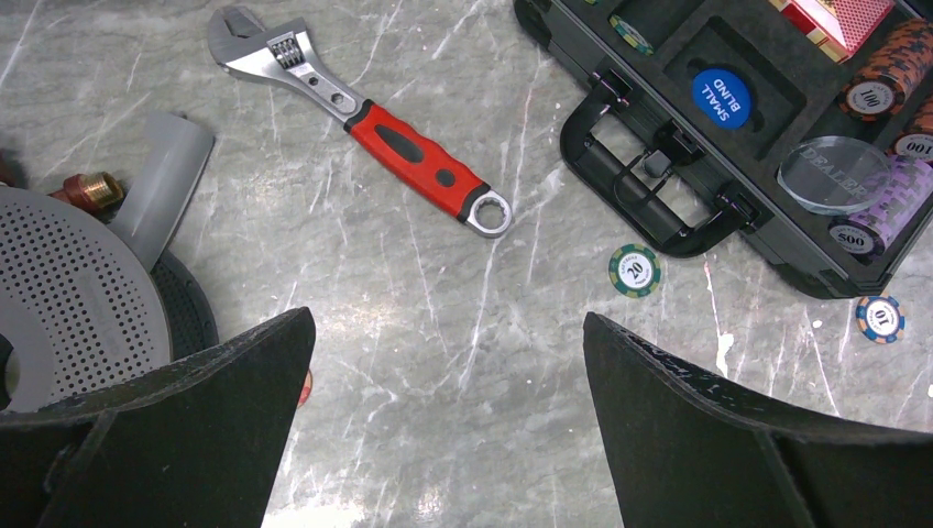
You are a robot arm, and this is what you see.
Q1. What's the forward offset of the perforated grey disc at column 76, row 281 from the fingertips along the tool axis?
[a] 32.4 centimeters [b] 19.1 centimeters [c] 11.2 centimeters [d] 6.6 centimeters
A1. d

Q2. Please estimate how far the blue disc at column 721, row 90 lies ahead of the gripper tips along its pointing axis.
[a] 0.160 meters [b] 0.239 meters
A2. b

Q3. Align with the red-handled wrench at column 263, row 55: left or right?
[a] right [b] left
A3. b

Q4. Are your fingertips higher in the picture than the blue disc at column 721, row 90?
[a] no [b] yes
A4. a

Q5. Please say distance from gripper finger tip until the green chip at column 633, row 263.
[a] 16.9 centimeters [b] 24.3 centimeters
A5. b

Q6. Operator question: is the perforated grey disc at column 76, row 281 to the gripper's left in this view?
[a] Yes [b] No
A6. a

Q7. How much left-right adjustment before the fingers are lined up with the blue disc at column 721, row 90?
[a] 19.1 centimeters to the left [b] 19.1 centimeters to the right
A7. b

